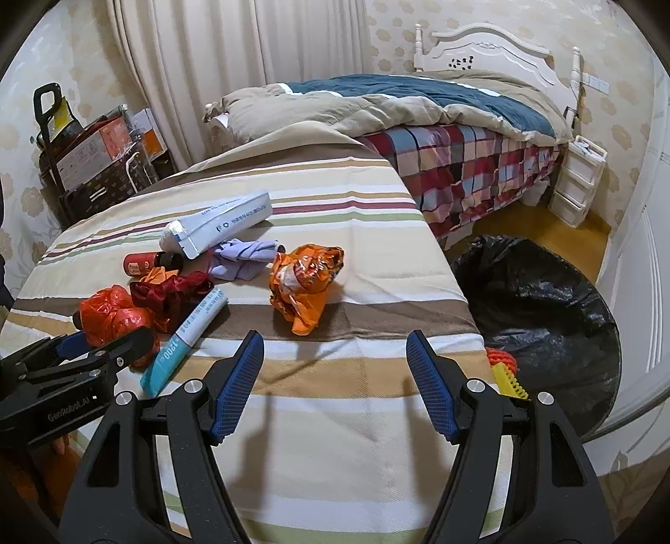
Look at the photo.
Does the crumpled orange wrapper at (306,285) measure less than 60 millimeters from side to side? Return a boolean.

True

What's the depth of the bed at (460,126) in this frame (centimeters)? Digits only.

57.6

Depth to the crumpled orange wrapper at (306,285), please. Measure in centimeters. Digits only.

13.8

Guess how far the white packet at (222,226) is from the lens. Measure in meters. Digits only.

0.199

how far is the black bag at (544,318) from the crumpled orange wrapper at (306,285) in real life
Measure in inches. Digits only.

13.6

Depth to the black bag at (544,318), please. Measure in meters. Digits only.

0.275

